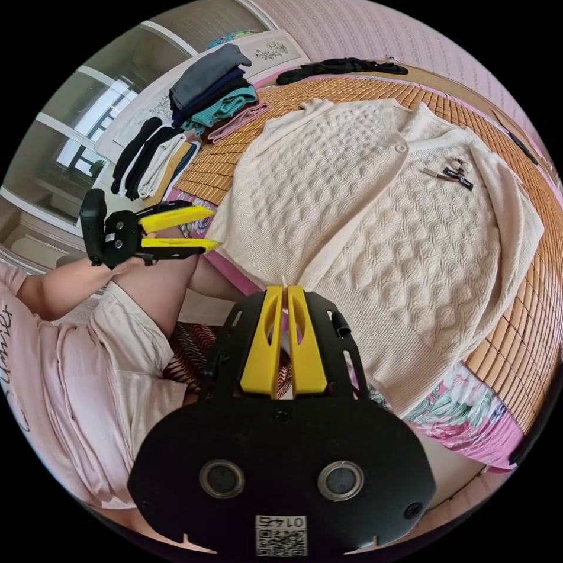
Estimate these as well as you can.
distance from camera to the surface at [308, 265]?
a: 12.6 cm
b: 8.2 cm
c: 19.3 cm
d: 29.6 cm

c

Depth to the surface at [299, 292], please.
a: 30.7 cm
b: 18.4 cm
c: 11.0 cm
d: 51.2 cm

c

Would you say the surface at [225, 251] sits under 20 cm away from the camera?
a: Yes
b: No

b

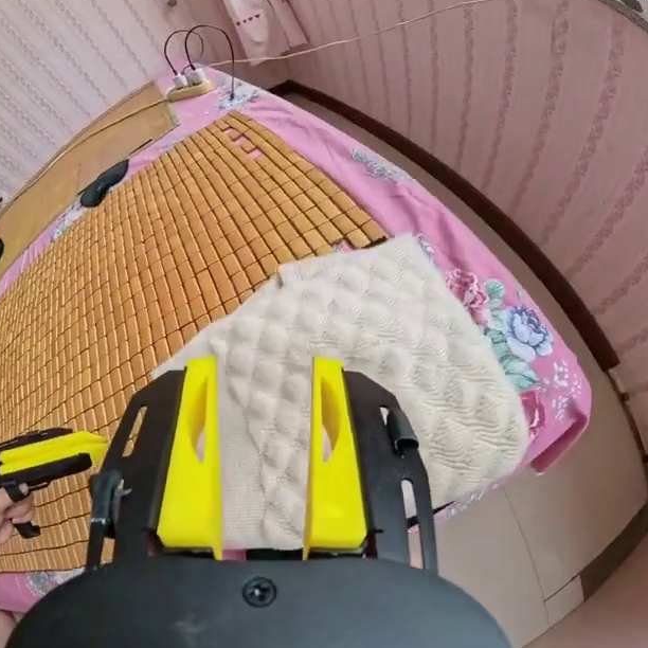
distance from camera to the surface at [322, 178]?
a: 27.8 cm
b: 84.0 cm
c: 16.0 cm
d: 48.3 cm

d

Depth to the surface at [469, 285], please.
a: 38.3 cm
b: 78.3 cm

a

Would you say the surface at [394, 197] sits under 110 cm away from the camera?
a: Yes
b: No

a

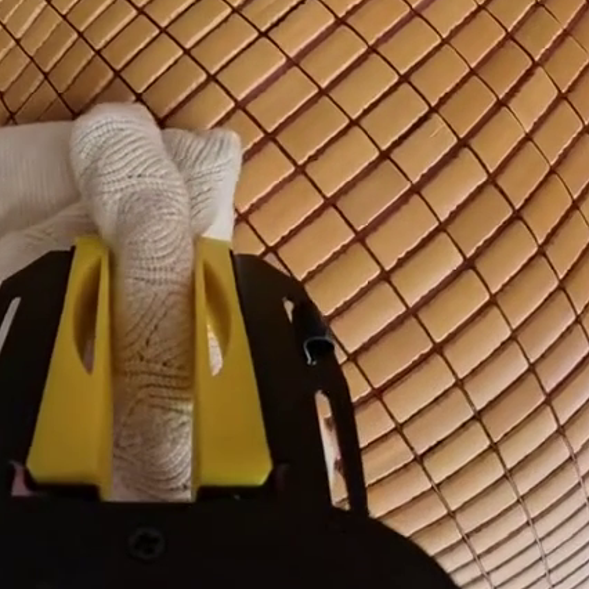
distance from camera to the surface at [101, 89]?
a: 189.3 cm
b: 87.7 cm
c: 40.6 cm
d: 18.8 cm

d

Depth to the surface at [51, 404], please.
a: 2.9 cm
b: 9.0 cm
c: 6.1 cm
d: 4.2 cm

c

Would you say the surface at [317, 226] sits under 30 cm away from the camera?
a: Yes
b: No

a

